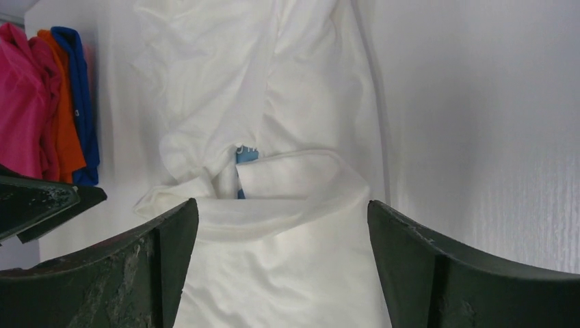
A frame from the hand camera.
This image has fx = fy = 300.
(1) What is the true 3D distance from the spot at [209, 56] to the spot at [187, 139], in centimeters? Answer in JSON.
Solution: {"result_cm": 8.4}
(2) In this picture, how far from the camera is the spot at [430, 178], in centimeters? Answer in JSON.
Solution: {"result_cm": 17.4}
(3) Say the depth of the spot at [455, 215]. I need it in centimeters. Answer in JSON.
Solution: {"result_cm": 16.7}
(4) How much is the distance from the spot at [266, 29] to the spot at [549, 55], in centimeters? Answer in JSON.
Solution: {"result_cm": 18.1}
(5) The spot at [549, 55]: less than 20 centimeters from camera? Answer in JSON.
Solution: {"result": true}
(6) What's the depth of the spot at [187, 139] in this frame, in centimeters? Answer in JSON.
Solution: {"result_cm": 29.9}
(7) When you look at this picture and think about how far things are from the camera, which would you say is nearer, the spot at [266, 29] or the spot at [492, 93]? Answer in JSON.
Solution: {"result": "spot at [492, 93]"}
(8) For this image, determine the depth of the spot at [209, 56]. I need it in centimeters. Answer in JSON.
Solution: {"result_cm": 27.5}
